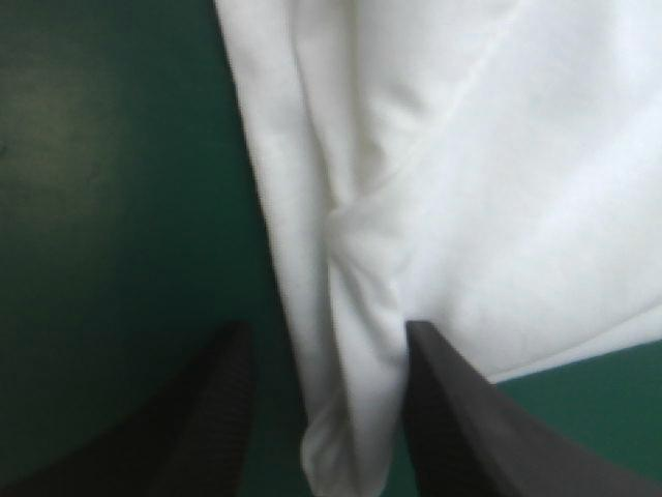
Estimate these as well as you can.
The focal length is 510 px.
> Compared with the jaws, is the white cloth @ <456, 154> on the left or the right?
right
